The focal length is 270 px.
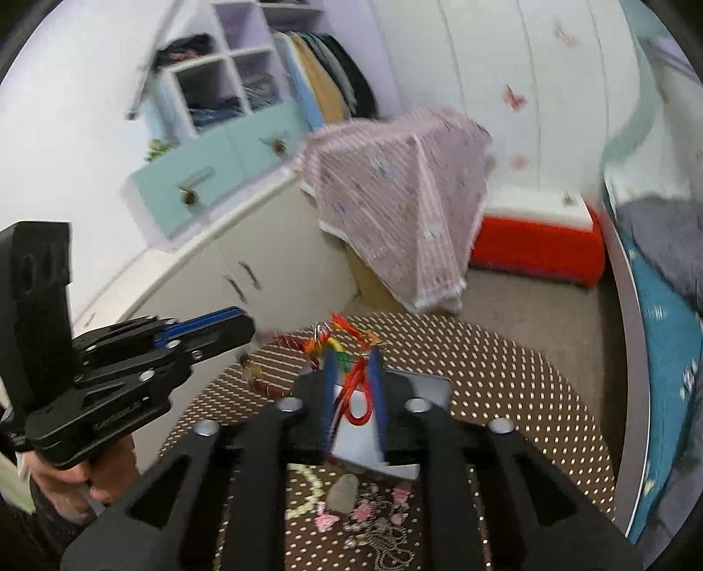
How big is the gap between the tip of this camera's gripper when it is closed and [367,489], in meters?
0.173

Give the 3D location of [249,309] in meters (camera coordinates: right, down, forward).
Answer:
(-0.342, 0.079, 0.882)

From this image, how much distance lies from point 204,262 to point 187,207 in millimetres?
199

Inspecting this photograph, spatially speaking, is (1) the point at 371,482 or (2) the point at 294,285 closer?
(1) the point at 371,482

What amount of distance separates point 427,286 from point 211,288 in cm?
70.2

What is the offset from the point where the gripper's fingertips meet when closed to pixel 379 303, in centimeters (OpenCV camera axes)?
(14.3, 4.9, 119.9)

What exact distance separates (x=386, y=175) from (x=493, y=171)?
816 millimetres

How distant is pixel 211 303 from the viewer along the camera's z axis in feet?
2.490

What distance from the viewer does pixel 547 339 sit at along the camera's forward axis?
929mm

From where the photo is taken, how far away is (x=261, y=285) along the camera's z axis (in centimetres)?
90.6

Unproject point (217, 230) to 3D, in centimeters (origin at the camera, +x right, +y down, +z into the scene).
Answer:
(-40.0, -16.7, 73.7)

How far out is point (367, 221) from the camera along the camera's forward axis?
1001mm

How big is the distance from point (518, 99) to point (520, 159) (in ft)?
1.097

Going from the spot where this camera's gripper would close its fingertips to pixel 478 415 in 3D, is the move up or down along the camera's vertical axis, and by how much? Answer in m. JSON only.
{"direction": "down", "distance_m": 0.094}

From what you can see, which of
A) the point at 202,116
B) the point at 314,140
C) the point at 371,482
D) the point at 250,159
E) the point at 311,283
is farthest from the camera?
the point at 311,283

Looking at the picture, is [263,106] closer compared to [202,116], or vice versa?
[202,116]

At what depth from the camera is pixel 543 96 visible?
0.796 meters

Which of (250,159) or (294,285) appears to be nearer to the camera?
(250,159)

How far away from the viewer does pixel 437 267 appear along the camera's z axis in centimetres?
86.0

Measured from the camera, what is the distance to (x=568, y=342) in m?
0.872

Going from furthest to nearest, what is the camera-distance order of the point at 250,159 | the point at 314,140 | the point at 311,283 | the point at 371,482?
the point at 311,283 → the point at 314,140 → the point at 250,159 → the point at 371,482

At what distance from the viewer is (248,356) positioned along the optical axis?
38.5 cm

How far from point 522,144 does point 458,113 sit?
37.3 centimetres

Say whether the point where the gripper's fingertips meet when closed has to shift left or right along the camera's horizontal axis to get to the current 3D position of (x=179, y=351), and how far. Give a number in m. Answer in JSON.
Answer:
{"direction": "left", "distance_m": 0.082}

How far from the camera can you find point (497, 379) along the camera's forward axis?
250mm

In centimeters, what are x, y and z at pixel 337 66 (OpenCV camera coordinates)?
(-5.9, -104.3, 97.9)

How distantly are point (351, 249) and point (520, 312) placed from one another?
0.848 metres
